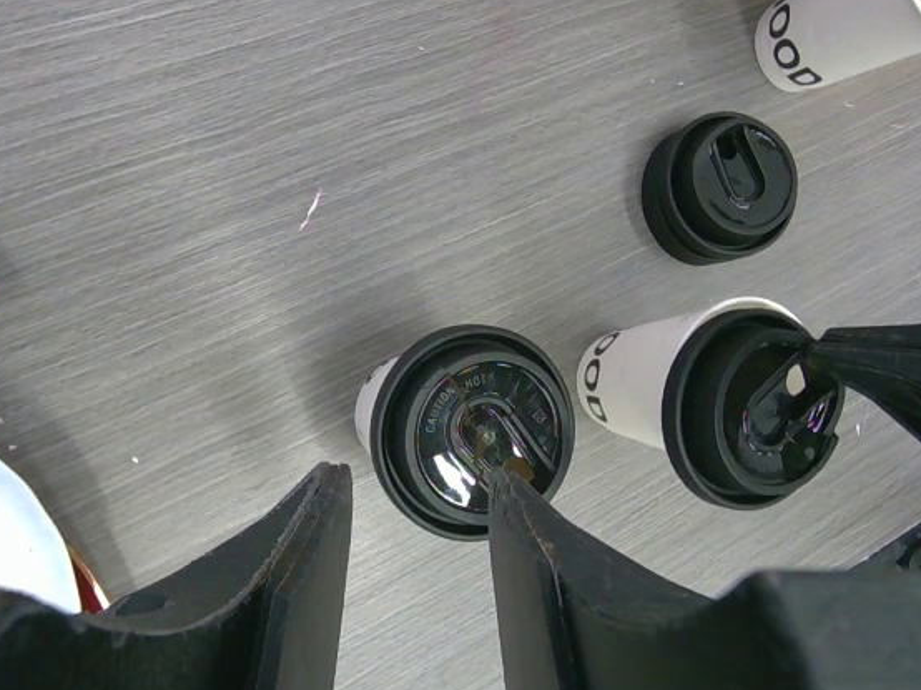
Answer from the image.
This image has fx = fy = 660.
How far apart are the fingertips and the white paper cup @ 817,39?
Approximately 16.1 in.
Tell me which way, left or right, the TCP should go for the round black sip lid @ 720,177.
Right.
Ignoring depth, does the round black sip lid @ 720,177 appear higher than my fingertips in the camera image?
Yes.
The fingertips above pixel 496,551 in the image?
Yes.
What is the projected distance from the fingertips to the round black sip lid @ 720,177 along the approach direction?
Approximately 10.2 in.
